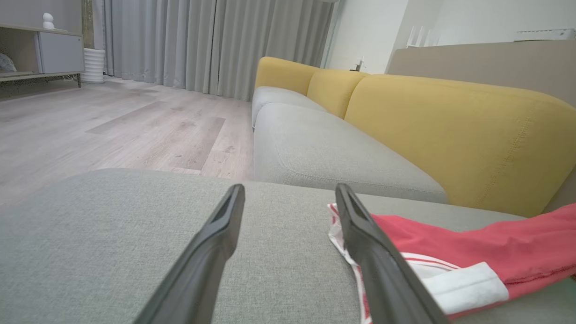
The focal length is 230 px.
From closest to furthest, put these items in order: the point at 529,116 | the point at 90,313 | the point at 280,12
the point at 90,313 → the point at 529,116 → the point at 280,12

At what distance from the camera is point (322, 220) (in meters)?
0.31

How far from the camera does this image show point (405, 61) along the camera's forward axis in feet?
5.19

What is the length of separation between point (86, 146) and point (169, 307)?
1487 millimetres

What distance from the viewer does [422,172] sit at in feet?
2.48

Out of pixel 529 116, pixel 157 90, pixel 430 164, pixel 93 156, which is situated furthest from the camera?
pixel 157 90

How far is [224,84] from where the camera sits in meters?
3.42

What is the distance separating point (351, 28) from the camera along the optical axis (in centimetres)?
256.5

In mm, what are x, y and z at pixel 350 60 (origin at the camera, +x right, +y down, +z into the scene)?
(664, -1088, 2477)

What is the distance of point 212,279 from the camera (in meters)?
0.06

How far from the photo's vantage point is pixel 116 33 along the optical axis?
2951mm

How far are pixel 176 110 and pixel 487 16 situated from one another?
2406 mm

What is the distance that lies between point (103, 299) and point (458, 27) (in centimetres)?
206.5

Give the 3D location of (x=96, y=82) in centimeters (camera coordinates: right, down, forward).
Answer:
(-212.0, -88.8, 249.8)

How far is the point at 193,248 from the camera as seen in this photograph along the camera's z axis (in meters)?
0.07

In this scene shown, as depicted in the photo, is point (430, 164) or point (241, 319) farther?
point (430, 164)

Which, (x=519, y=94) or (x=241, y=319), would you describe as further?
(x=519, y=94)

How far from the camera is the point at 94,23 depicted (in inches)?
106.84

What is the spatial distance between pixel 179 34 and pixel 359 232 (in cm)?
377.2

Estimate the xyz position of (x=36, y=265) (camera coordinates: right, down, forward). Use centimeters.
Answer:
(-21.4, 8.8, 17.7)

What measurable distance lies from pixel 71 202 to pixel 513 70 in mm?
1385

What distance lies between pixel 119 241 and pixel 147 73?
12.146 ft

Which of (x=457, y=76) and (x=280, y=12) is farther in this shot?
(x=280, y=12)
